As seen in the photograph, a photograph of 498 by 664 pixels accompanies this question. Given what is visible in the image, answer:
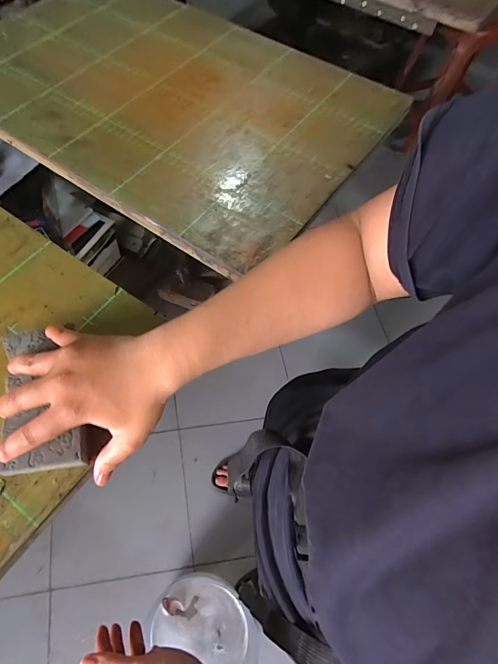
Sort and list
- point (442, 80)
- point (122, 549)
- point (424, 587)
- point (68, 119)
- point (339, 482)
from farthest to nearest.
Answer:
point (442, 80) → point (122, 549) → point (68, 119) → point (339, 482) → point (424, 587)

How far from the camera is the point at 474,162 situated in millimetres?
221

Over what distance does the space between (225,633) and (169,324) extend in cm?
92.0

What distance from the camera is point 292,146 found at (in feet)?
1.68

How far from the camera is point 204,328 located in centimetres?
28.4

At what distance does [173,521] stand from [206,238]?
0.95 m

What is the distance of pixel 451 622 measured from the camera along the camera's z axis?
173mm

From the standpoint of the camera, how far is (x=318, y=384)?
486 millimetres

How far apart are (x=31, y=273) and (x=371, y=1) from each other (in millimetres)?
791

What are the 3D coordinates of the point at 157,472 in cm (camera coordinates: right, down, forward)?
(-28.5, 43.8, 112.4)

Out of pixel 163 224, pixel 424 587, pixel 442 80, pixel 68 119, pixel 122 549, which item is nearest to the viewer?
pixel 424 587

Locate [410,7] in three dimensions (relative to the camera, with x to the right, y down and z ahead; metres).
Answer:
(0.268, -0.551, 0.739)

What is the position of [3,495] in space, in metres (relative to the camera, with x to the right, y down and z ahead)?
(-0.190, 0.127, 0.268)

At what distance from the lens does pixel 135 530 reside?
1041mm

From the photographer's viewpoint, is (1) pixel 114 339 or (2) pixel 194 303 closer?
(1) pixel 114 339

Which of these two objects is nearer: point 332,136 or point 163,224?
point 163,224

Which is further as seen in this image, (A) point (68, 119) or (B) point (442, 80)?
(B) point (442, 80)

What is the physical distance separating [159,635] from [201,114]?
1026mm

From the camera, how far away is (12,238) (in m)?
0.40

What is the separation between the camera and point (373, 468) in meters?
0.22

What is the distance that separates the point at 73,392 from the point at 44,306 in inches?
5.70

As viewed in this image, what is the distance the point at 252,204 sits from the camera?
46.0 cm

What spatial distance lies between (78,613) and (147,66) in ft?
4.07
